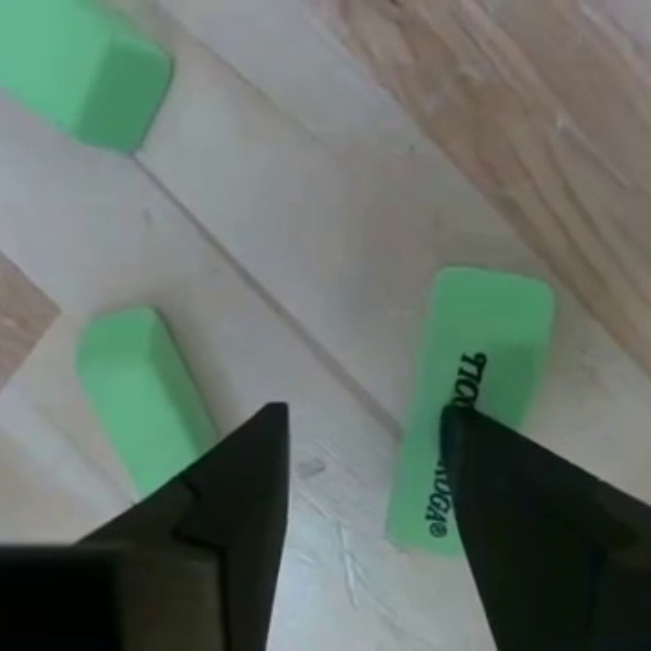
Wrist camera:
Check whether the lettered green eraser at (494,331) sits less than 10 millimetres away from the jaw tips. no
